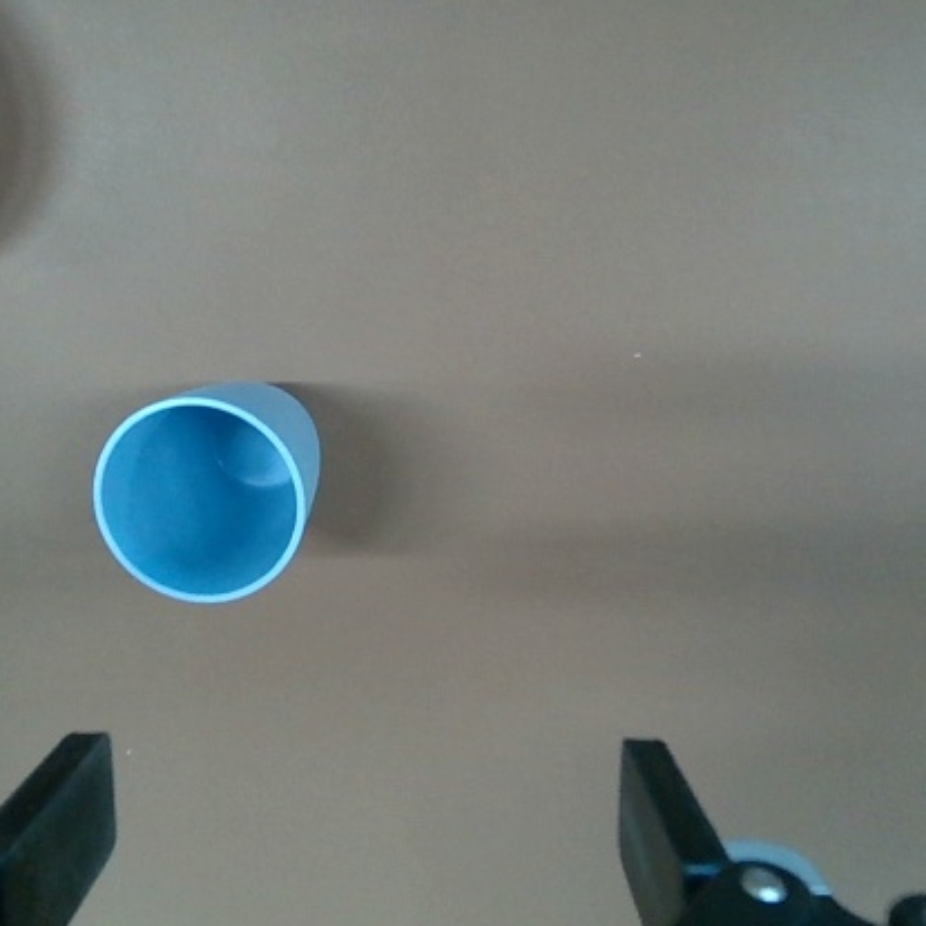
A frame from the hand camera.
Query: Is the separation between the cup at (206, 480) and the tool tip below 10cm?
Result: No.
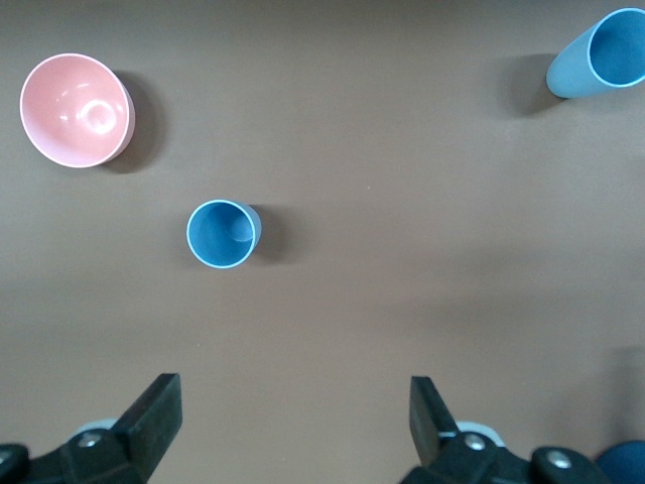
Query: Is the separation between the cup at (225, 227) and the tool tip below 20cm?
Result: No.
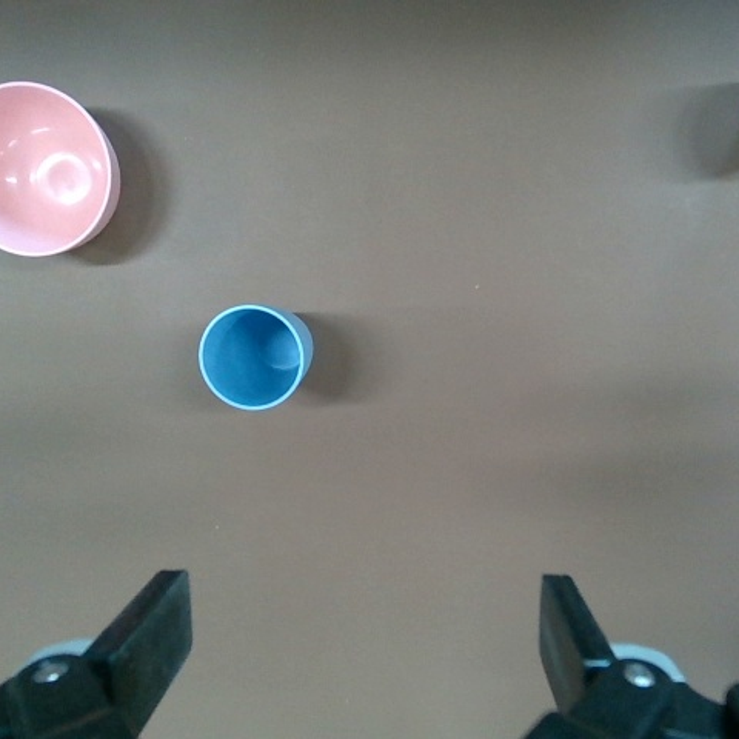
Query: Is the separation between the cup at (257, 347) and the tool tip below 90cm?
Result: Yes.
